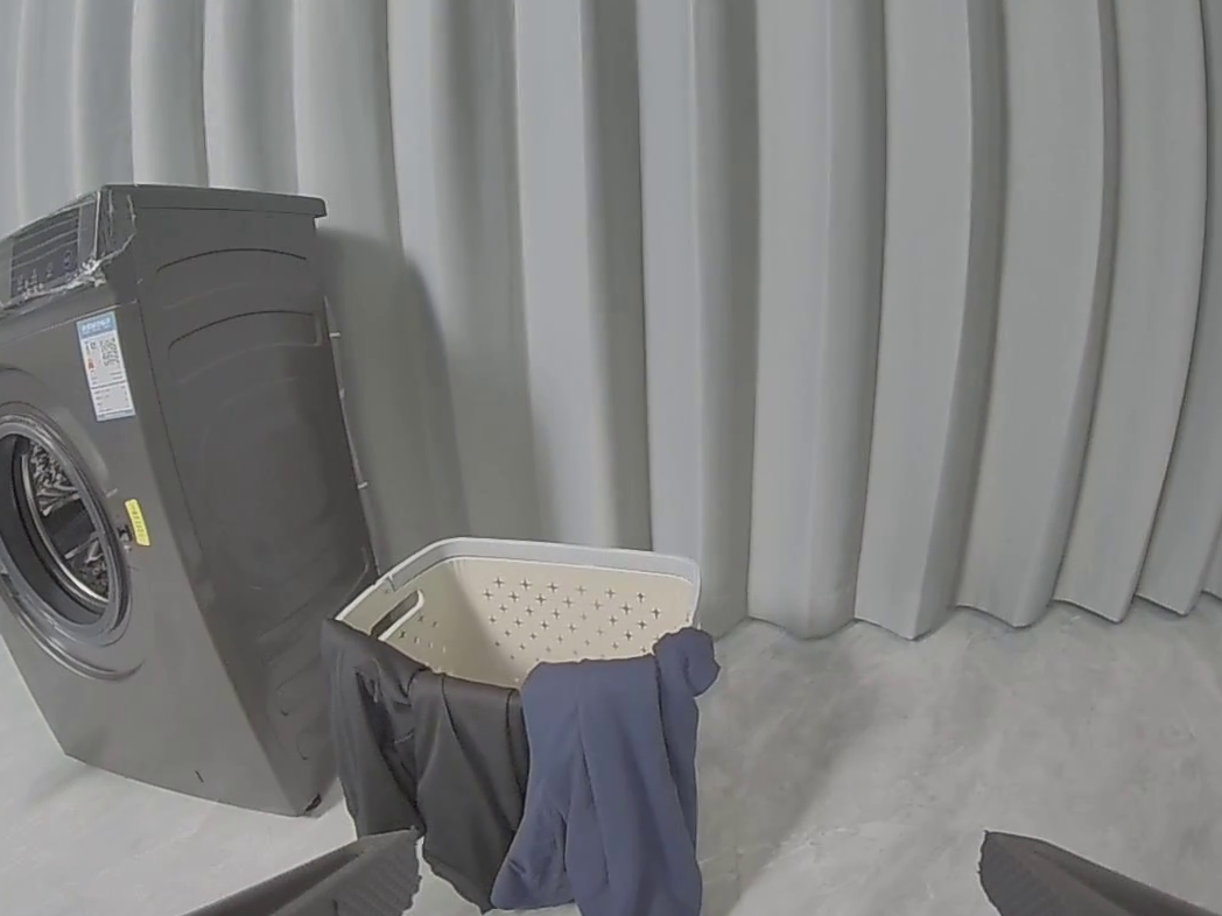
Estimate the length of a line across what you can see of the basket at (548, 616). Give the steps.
Real span ≈ 40.7 cm
Edge pixels: (348, 603), (687, 625)
Span in the image = √((687 - 348)² + (625 - 603)²) = 340 px
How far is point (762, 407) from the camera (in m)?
1.011
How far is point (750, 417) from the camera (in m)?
1.016
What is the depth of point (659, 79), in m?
0.787
